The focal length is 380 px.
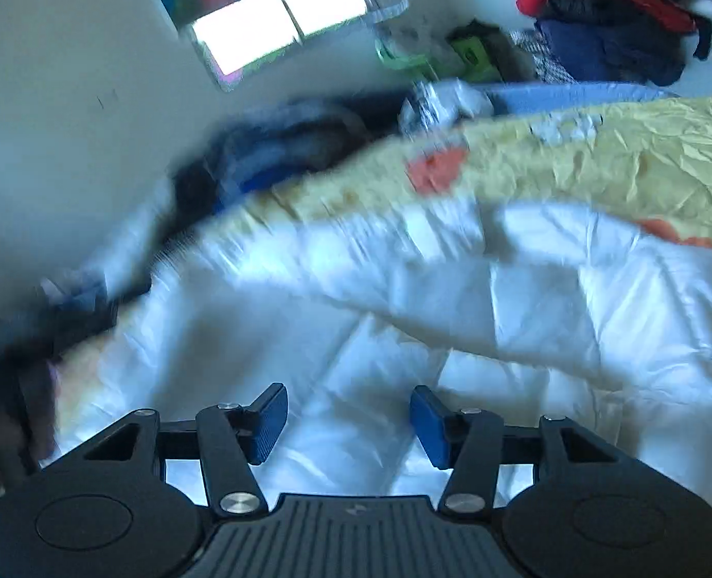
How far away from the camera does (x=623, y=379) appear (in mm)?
140

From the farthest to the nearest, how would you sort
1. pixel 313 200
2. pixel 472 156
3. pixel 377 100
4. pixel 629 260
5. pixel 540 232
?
pixel 377 100, pixel 313 200, pixel 472 156, pixel 540 232, pixel 629 260

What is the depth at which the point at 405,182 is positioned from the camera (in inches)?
18.04

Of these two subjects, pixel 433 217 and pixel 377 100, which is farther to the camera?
pixel 377 100

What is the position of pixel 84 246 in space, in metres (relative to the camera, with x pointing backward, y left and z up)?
(-1.668, 1.447, 0.243)

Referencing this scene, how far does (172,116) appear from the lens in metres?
1.67

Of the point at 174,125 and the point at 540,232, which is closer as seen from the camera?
the point at 540,232

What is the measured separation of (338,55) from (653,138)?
6.663 ft

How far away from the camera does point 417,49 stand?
1.67 meters

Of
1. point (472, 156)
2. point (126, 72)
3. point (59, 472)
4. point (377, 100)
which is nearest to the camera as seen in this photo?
point (59, 472)

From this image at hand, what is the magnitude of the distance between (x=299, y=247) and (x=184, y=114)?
5.970ft

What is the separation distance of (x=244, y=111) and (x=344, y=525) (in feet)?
6.90

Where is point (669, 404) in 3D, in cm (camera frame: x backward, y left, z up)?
(-11.3, -12.9, -4.6)

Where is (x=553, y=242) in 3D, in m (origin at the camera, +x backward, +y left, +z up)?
(-0.218, -0.124, 0.030)

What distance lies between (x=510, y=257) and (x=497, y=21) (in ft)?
7.83

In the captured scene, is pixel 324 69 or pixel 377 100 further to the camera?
pixel 324 69

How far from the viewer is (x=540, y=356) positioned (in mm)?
174

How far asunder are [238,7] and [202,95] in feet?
1.83

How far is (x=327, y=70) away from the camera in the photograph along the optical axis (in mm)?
1914

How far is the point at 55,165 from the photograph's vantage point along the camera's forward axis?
1456 millimetres

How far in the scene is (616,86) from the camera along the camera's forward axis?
1.364ft

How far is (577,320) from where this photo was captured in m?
0.18

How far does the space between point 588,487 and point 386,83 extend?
231.6cm
